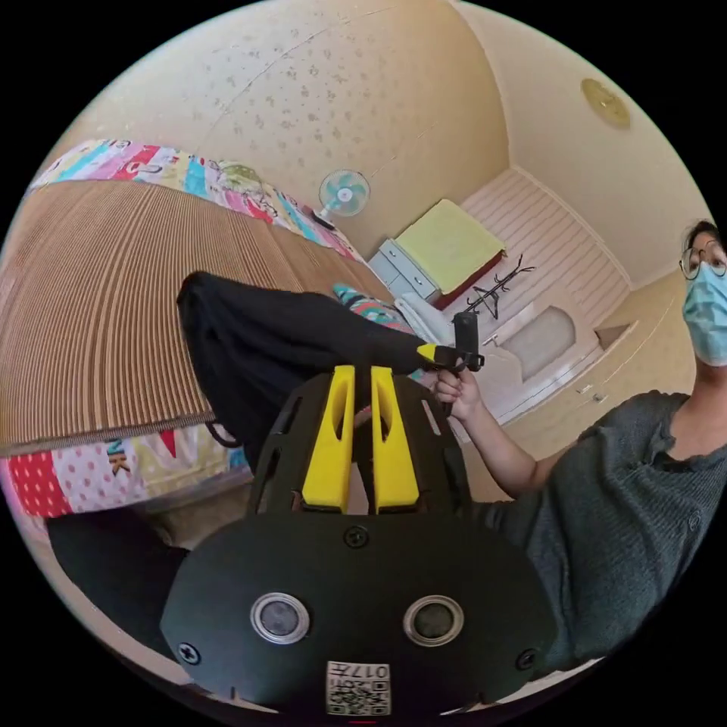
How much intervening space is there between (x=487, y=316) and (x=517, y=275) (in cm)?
71.7

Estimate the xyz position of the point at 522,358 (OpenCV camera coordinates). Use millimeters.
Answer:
(2079, -168, 2383)

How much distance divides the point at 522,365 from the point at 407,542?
313.3cm

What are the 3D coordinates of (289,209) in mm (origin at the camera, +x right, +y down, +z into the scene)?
(-570, -1206, 1264)

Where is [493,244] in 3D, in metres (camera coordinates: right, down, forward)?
(1.544, -1.528, 2.052)

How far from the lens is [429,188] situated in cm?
205.0

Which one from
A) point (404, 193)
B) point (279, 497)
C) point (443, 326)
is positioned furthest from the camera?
point (404, 193)

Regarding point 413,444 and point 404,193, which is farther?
point 404,193

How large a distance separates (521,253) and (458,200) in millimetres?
1218

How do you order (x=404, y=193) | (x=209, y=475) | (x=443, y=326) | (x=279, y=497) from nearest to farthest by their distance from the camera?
(x=279, y=497) → (x=209, y=475) → (x=443, y=326) → (x=404, y=193)

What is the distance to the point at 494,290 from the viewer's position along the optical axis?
228.8 cm

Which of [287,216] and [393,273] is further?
[393,273]

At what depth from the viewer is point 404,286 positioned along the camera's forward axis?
2.501 metres

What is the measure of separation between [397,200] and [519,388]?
287.3 centimetres

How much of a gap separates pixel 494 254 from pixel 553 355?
151.1 centimetres

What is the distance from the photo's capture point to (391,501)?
0.061 m

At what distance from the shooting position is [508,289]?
230.3 centimetres

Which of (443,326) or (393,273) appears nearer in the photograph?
(443,326)

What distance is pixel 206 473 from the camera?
24.4 centimetres

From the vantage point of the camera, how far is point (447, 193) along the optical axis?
2222 millimetres

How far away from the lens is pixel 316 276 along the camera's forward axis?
84.5 cm

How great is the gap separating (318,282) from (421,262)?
215.6 cm

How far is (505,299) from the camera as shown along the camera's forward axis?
236.8 centimetres
